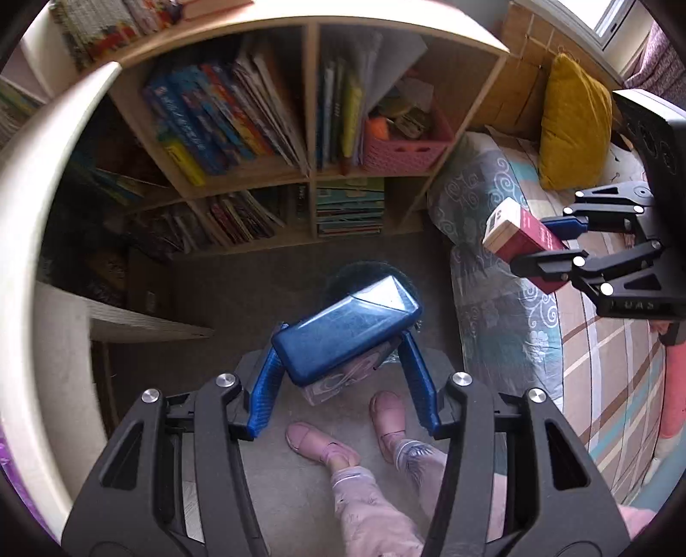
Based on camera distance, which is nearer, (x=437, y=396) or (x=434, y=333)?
(x=437, y=396)

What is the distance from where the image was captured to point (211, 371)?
721 millimetres

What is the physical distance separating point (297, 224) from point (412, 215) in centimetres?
42.1

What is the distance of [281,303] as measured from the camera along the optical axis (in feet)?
2.66

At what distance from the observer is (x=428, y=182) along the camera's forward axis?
61.1 cm

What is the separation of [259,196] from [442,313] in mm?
697

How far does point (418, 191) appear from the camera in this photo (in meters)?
0.67

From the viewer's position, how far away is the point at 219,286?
0.80m

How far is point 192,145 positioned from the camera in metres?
0.40

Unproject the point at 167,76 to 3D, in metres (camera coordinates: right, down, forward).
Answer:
(-0.275, -0.303, 0.258)

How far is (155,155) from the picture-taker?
1.147ft

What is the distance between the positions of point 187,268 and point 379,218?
2.197ft

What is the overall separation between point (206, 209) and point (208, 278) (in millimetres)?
307

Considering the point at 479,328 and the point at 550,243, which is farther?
the point at 479,328

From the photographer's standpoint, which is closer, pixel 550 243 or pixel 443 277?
pixel 550 243

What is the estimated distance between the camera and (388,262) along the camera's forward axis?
2.916 ft

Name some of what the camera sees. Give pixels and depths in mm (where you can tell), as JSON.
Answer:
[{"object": "pink basket", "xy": [403, 148], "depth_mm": 451}, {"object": "bed", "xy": [558, 343], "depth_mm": 391}, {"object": "flat blue box", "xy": [347, 328], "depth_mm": 80}, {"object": "wooden bookshelf", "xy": [313, 171], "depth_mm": 512}, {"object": "yellow pillow", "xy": [573, 124]}, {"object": "dark round bin", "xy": [343, 276], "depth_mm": 598}]

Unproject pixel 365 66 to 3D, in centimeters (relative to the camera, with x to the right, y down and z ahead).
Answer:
(3.2, -29.4, 30.0)
